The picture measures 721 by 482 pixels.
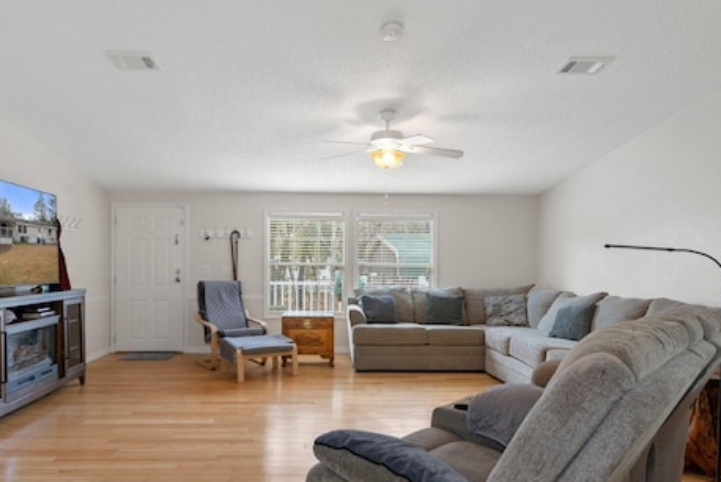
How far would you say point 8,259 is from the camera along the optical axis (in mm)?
3326

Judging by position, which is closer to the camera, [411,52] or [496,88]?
[411,52]

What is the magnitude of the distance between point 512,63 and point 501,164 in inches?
92.1

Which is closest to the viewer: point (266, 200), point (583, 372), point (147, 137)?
point (583, 372)

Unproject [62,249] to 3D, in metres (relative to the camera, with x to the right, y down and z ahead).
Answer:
(-3.21, 0.10, 4.55)

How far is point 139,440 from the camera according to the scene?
2.80 metres

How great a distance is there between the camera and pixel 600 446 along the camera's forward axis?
39.3 inches

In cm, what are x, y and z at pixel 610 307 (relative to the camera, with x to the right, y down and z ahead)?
(221, 62, 419)

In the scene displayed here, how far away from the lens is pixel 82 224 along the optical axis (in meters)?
5.17

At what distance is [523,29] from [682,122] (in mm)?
2125

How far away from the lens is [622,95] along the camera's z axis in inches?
141

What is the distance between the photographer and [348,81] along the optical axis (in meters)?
3.15

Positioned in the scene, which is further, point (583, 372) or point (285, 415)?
point (285, 415)

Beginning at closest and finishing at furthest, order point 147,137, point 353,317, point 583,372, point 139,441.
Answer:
point 583,372 → point 139,441 → point 147,137 → point 353,317

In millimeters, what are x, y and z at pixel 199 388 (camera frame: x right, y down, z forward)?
(-1580, 1440, 4152)

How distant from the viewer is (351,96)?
11.2ft

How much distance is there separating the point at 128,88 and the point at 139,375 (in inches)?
119

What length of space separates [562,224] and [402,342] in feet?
8.66

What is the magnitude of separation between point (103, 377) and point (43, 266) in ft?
4.66

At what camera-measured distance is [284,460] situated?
257 cm

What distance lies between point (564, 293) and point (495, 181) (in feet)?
5.32

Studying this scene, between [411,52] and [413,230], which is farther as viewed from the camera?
[413,230]

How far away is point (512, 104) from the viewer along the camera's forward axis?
3.67 meters
